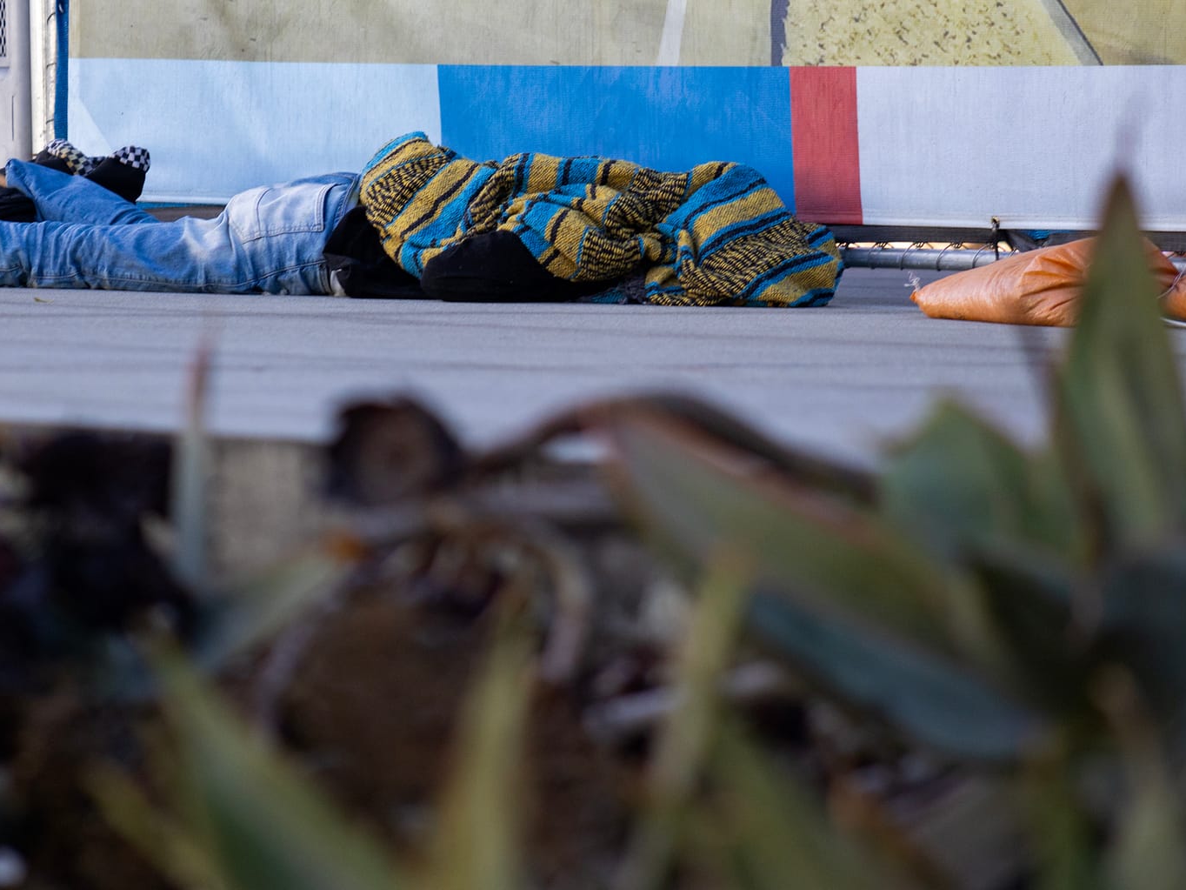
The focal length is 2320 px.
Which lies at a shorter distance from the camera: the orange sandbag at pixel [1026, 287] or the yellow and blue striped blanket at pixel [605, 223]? orange sandbag
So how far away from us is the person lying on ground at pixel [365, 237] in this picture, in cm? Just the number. 357.6
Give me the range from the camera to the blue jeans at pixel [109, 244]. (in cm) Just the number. 360.9
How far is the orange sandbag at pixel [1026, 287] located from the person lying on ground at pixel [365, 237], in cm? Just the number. 108.1
